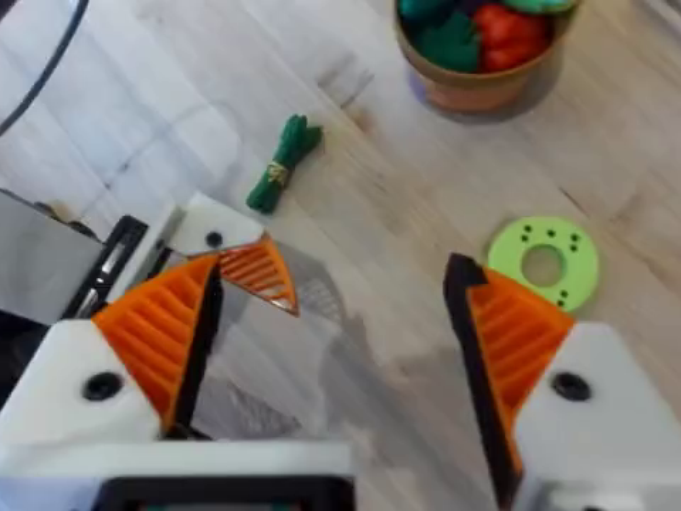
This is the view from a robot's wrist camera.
Point 361,460 sits eighteen inches from the camera.
Of point 406,369 and point 136,327, nearest the camera position is point 136,327.
Of point 68,234 and point 395,439, the one farther from the camera is point 395,439.
As the crow flies, point 280,318 to point 395,439 is six inches.
Straight-line distance, point 361,460 to point 136,327: fourteen inches.
The camera sees point 280,318 at a depth of nineteen inches.
Measured from the camera, point 342,288 is nineteen inches away.
